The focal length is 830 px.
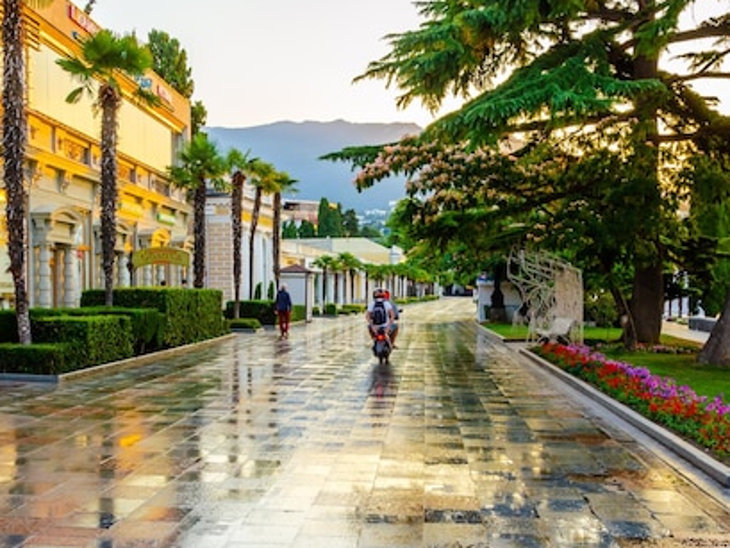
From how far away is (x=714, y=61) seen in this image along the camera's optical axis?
19.2 metres

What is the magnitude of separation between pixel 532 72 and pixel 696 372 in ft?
21.2

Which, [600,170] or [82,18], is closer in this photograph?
[600,170]

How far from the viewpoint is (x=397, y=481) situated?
7.29 metres

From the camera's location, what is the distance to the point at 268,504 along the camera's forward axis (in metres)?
6.49

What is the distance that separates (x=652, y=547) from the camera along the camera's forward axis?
5523mm

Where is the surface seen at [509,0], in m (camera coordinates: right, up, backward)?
(2.39, 4.50, -13.83)

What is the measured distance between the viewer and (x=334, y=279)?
6893 cm

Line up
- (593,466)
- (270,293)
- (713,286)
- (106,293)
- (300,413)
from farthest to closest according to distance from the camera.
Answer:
(270,293) > (713,286) > (106,293) > (300,413) > (593,466)

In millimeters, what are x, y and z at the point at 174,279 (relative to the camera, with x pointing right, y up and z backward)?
(-10391, -308, -45024)

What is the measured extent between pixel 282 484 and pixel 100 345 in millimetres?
10215

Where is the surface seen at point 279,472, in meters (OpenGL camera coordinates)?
(-0.79, -1.84, -7.58)

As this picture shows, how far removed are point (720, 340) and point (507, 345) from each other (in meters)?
9.63

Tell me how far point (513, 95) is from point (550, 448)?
22.7ft

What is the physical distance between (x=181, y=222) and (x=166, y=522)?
42523 millimetres

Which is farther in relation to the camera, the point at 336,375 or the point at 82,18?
the point at 82,18

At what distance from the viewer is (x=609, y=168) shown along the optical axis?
729 inches

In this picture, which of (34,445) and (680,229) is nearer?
(34,445)

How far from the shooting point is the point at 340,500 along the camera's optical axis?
21.7ft

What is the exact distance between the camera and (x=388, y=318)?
729 inches

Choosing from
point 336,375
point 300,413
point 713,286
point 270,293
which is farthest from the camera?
point 270,293

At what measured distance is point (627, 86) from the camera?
13922 mm

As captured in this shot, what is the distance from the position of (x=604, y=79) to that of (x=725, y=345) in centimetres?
594
